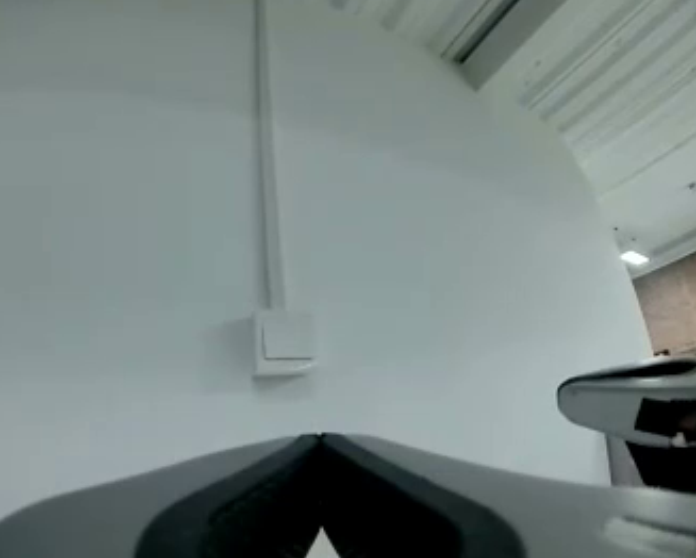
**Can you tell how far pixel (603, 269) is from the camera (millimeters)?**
Approx. 1288mm

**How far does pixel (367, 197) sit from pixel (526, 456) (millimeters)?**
Approx. 663mm

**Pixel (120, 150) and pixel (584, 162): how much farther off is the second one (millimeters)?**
Approx. 1779mm

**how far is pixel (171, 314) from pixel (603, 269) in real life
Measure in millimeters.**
Approx. 1685mm

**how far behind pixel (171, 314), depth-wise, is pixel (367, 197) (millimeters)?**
Approx. 262mm

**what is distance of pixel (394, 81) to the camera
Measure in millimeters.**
Approx. 930mm

